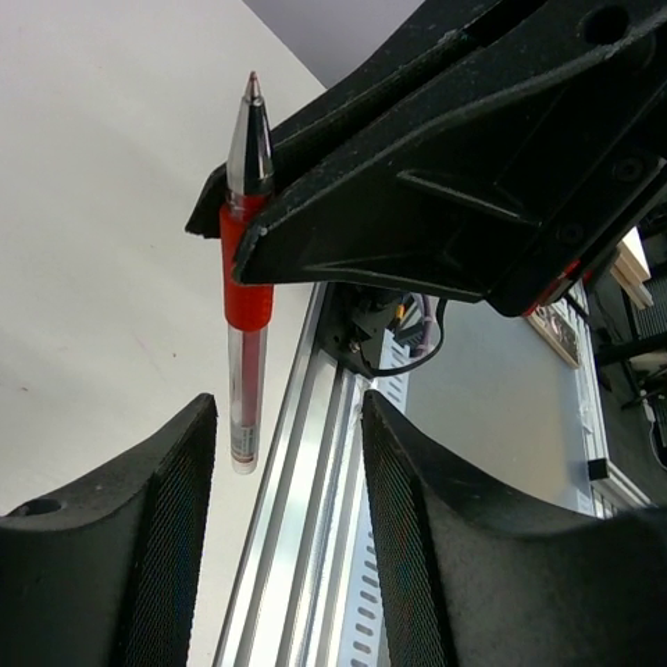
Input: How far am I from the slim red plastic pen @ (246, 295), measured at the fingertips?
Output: roughly 4.9 centimeters
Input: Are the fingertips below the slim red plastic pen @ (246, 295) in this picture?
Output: yes
